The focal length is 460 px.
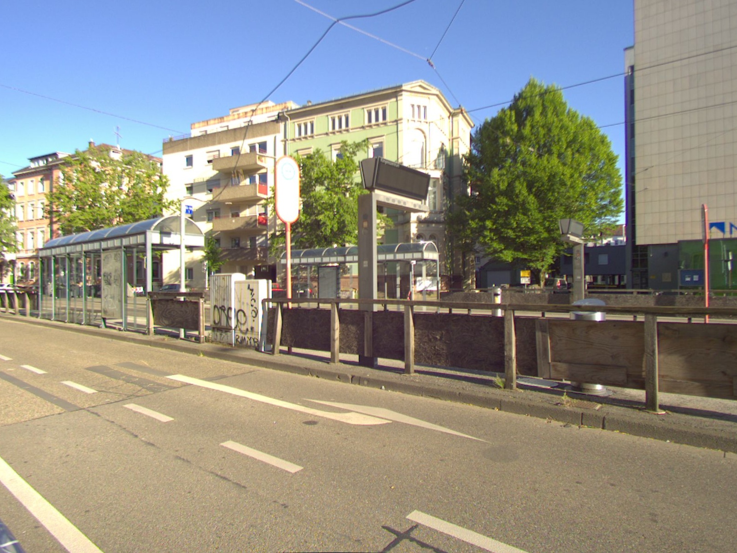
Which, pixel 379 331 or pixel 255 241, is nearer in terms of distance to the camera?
pixel 379 331

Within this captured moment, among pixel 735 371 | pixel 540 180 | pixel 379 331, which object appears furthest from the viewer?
pixel 540 180

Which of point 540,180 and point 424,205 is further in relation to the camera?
point 540,180

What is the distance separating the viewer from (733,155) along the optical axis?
3203 cm

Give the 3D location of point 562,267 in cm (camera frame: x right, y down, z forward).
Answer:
(2848, -138, 6999)

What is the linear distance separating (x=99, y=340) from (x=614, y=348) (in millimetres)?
11420

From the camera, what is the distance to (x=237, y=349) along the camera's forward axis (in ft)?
29.3

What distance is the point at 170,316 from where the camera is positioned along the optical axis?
410 inches

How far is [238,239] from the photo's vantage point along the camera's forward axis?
146 feet

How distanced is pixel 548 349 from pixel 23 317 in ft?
67.1

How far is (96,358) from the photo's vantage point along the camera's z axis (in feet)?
28.2

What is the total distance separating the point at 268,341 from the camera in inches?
335

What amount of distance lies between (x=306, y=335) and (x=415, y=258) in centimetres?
1151

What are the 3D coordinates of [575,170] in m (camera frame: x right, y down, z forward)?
(12.86, -6.46, 29.69)

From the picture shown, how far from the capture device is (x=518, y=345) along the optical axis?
556 cm

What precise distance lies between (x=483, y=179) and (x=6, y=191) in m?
57.4

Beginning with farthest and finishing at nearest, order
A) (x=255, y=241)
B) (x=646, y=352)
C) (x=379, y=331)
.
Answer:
1. (x=255, y=241)
2. (x=379, y=331)
3. (x=646, y=352)

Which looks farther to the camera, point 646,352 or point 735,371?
point 646,352

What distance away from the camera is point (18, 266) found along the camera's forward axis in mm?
57254

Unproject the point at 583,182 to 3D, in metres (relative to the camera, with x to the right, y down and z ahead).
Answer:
(14.56, -6.21, 32.32)

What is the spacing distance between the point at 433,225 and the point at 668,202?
16.4 metres

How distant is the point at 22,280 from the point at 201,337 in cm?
6110

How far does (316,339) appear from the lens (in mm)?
7716
